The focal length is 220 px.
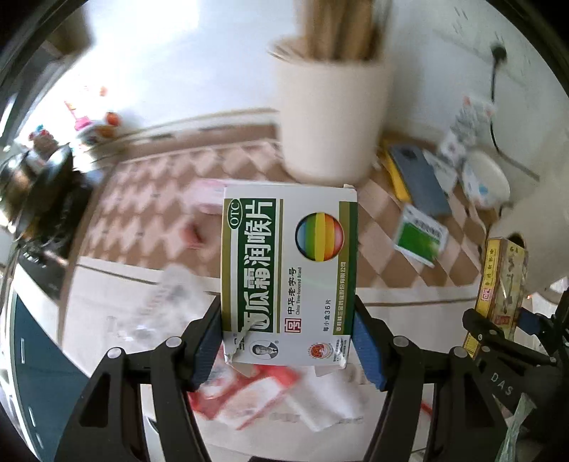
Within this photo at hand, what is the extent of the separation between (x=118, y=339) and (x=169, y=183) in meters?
0.290

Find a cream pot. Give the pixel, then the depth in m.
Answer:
(331, 117), 0.214 m

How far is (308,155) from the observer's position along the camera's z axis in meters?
0.277

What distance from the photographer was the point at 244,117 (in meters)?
0.389

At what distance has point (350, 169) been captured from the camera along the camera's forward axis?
29.2 cm

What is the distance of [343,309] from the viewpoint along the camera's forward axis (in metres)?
0.096

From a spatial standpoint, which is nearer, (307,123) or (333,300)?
(333,300)

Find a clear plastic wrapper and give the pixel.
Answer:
(171, 302)

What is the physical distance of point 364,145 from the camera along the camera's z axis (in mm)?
264

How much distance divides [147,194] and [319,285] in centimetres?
39.7

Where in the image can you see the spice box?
[503,288]

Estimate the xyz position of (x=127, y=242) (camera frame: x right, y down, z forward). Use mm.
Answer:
(-276, 5, 309)

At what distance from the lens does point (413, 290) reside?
23.2 centimetres

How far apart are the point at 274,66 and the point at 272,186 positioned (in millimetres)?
193

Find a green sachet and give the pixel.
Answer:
[420,238]

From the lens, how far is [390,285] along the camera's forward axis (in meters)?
0.239

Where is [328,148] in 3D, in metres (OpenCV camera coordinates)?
(0.058, -0.118, 0.257)

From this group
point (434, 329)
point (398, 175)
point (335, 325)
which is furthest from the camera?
point (398, 175)

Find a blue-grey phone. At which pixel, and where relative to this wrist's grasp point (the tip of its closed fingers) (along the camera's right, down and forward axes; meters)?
(420,178), offset (0.223, -0.135, 0.159)

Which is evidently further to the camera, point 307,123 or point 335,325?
point 307,123

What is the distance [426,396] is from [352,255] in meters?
0.242

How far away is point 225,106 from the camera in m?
0.368
